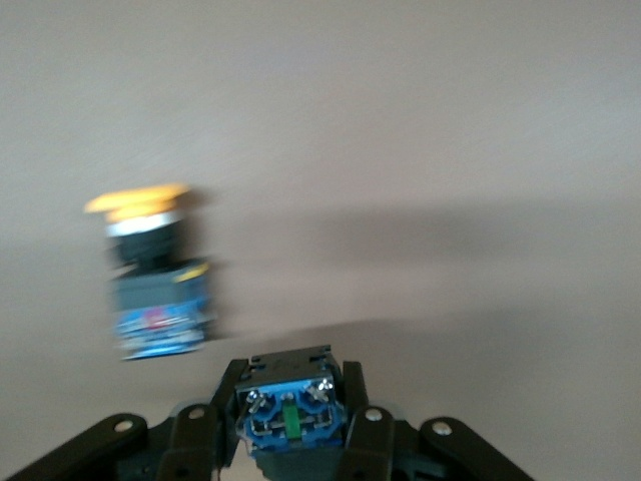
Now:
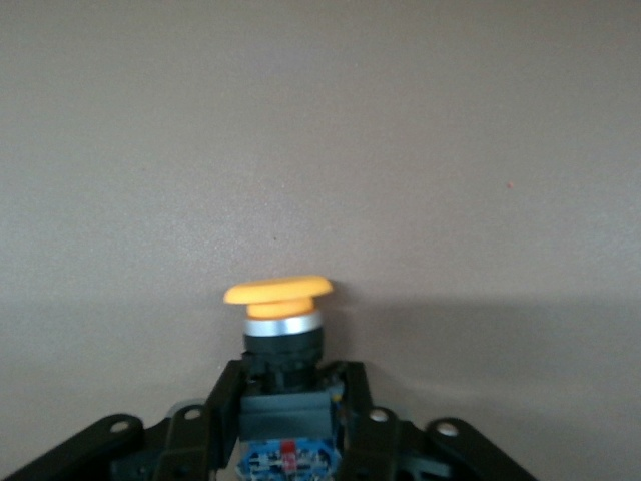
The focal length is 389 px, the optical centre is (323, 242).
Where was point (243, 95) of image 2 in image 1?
[85, 21]
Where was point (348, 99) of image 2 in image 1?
[183, 22]
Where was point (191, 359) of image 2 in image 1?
[79, 261]
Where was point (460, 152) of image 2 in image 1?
[284, 69]
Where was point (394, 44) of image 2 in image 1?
out of view
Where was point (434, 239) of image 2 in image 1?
[266, 147]
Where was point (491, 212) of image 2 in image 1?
[311, 121]
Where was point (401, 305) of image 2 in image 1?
[243, 203]
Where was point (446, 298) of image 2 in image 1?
[278, 194]
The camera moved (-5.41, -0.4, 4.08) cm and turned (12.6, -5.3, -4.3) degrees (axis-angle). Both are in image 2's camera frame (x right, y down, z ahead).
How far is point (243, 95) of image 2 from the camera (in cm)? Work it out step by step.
Same point in image 1: (85, 21)
Lens distortion: small
Without the rotation = (85, 21) rotated by (-12.6, 5.3, 4.3) degrees = (163, 117)
Shift in x = 163 - 243 = -80 px
Pixels from centre = 163 - 323 = -160 px
Depth = (focal length * move right - pixels from centre * move ahead) / shift = (389 * (-5.41) - (-160) * 4.08) / (-80) = (-2104.49 - (-652.8)) / (-80) = -1451.69 / (-80) = 18.1 cm
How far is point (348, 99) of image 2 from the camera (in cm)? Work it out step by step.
Same point in image 1: (183, 22)
Lens distortion: small
Without the rotation = (183, 22) rotated by (-12.6, 5.3, 4.3) degrees = (245, 121)
Shift in x = 245 - 348 = -103 px
Pixels from centre = 245 - 323 = -78 px
Depth = (focal length * move right - pixels from centre * move ahead) / shift = (389 * (-5.41) - (-78) * 4.08) / (-103) = (-2104.49 - (-318.24)) / (-103) = -1786.25 / (-103) = 17.3 cm
